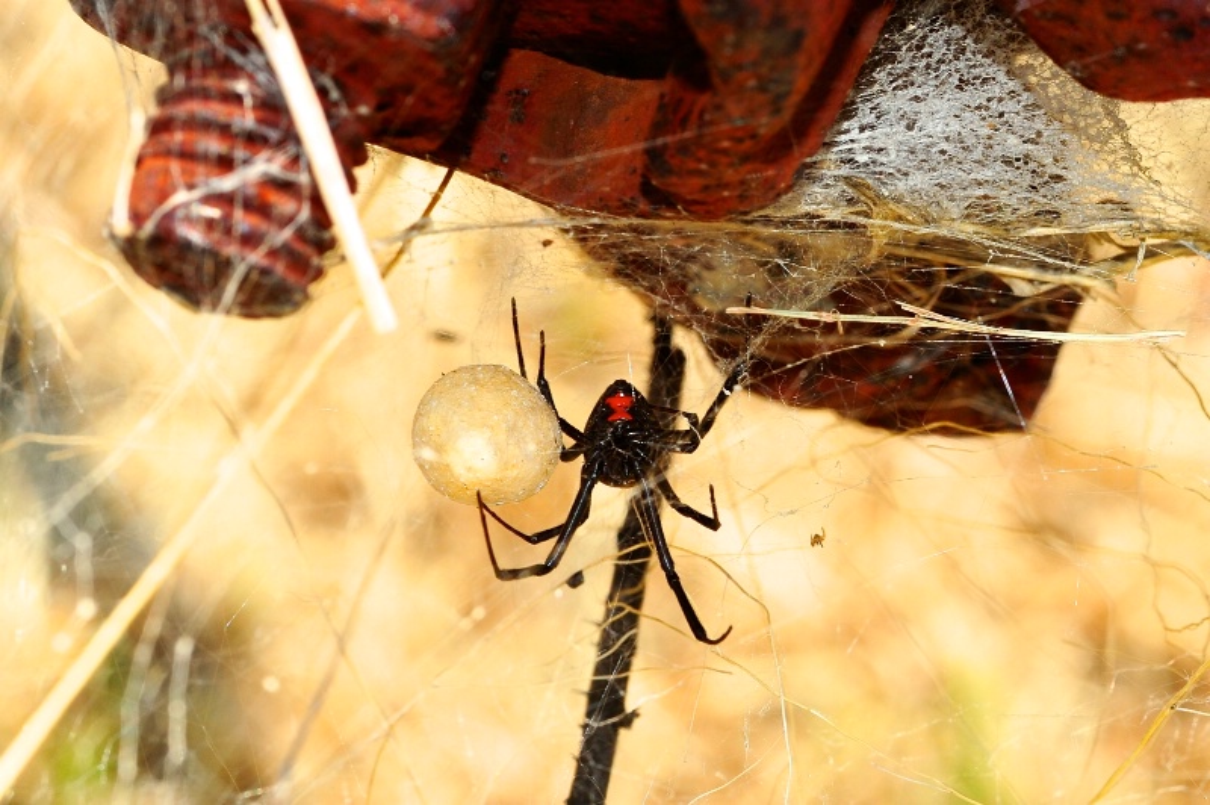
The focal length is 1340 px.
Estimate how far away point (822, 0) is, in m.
0.07
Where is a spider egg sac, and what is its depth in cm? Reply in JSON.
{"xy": [486, 436], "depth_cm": 9.2}
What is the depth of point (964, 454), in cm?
13.1
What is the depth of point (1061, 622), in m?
0.13
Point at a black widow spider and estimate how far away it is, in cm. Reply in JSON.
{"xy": [623, 463], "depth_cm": 11.3}
